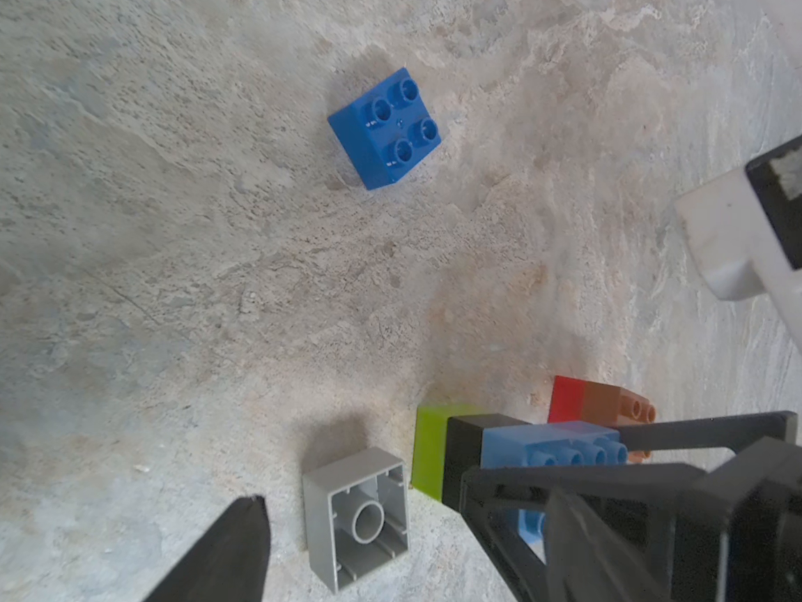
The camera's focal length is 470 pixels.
Query: What's the left-right and up-down distance between where the gripper is pointing and the blue brick located at (384, 128)?
Result: Left by 9 mm, up by 47 mm.
Query: Approach-axis distance from fingertips to the blue brick located at (384, 128), please.
Result: 110 mm.
